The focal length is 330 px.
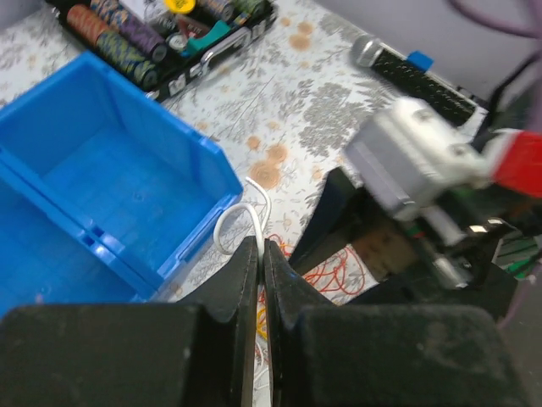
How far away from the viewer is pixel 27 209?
0.41 metres

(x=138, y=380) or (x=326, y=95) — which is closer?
(x=138, y=380)

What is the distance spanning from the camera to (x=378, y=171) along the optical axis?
0.13 metres

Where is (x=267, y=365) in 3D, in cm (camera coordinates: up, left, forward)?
(-18.4, -0.3, 38.4)

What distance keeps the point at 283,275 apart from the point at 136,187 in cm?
38.8

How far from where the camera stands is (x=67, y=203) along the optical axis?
1.020 feet

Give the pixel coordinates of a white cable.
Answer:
(256, 222)

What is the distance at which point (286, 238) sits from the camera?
447 millimetres

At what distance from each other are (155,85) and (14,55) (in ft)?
0.76

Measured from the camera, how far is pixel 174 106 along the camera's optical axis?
50.3 centimetres

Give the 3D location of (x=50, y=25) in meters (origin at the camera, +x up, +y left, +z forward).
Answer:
(0.293, 0.346, 0.530)

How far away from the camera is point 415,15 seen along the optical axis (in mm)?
592

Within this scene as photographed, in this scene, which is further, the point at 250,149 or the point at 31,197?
the point at 250,149

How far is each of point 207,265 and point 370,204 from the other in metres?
0.28

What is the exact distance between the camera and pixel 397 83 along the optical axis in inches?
22.31

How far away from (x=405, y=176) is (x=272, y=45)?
0.53 meters

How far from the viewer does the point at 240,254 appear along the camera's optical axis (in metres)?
0.12

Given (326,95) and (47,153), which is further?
(326,95)
